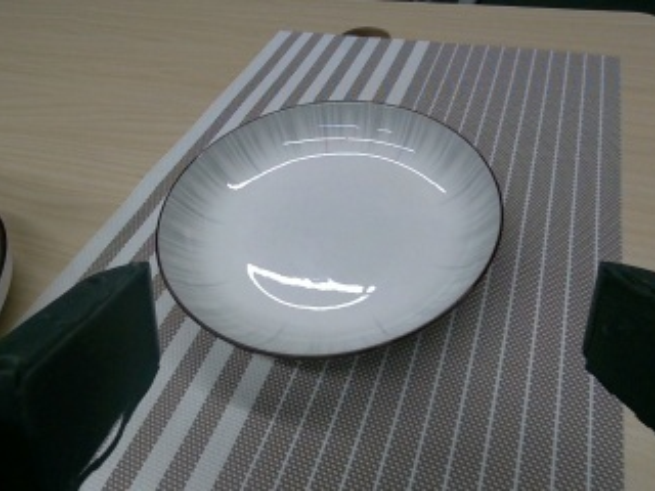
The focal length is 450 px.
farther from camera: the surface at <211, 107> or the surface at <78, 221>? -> the surface at <211, 107>
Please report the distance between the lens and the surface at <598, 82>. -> 0.331 m
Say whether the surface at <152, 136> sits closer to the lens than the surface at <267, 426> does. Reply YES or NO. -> NO
